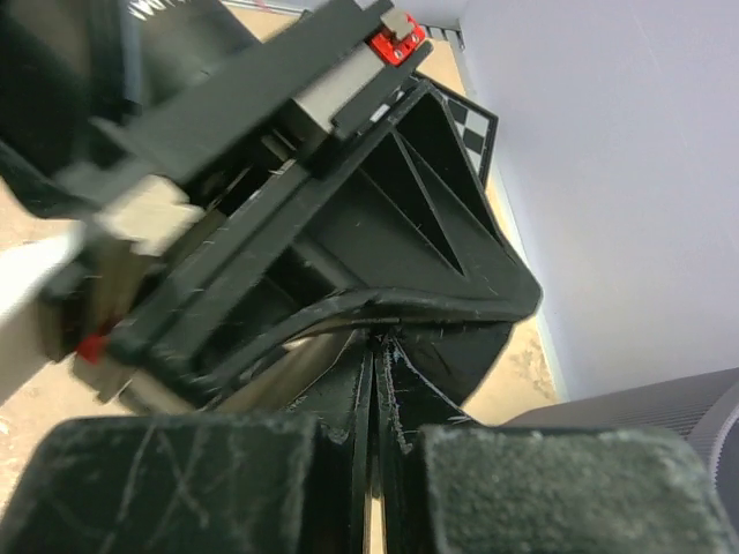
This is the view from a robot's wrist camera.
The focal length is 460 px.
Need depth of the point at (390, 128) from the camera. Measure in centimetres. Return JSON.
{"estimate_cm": 10.9}
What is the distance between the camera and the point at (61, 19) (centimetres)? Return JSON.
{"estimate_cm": 7.4}
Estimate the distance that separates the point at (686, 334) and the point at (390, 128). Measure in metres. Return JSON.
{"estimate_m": 0.497}
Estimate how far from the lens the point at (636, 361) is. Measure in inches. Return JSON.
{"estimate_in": 20.8}
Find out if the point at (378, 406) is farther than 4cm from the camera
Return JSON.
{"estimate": true}
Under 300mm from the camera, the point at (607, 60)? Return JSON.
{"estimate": false}
